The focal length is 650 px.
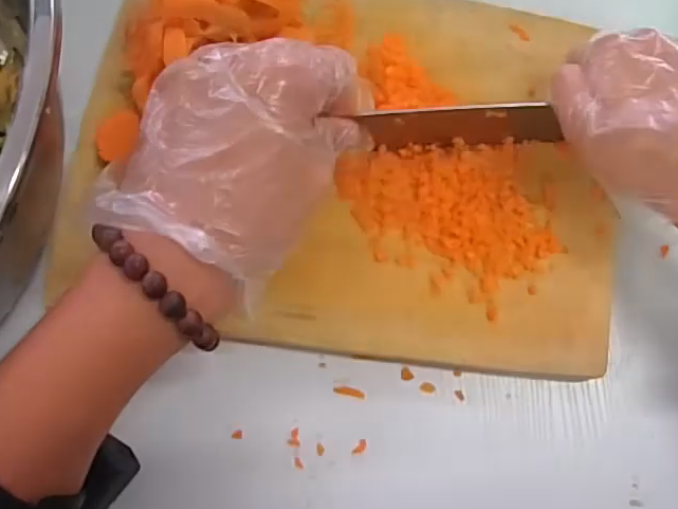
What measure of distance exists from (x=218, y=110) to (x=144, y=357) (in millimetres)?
97

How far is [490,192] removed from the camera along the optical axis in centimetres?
34.2

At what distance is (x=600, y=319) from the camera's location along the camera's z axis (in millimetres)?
333

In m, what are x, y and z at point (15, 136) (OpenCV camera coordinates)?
(-0.137, -0.050, 0.244)

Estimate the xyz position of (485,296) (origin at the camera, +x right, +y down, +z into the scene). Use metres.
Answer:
(0.076, 0.022, 0.333)

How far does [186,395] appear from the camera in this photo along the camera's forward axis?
1.131 feet

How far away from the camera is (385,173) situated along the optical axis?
1.139ft

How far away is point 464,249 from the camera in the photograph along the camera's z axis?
33.6 centimetres

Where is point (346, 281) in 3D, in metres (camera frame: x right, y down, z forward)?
(0.004, 0.014, 0.337)

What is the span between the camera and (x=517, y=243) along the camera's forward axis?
0.34 meters

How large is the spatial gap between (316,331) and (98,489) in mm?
141

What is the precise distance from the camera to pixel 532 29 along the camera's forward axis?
0.37m

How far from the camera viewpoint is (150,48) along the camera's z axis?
1.065 feet

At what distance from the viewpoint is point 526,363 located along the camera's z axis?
1.066 ft
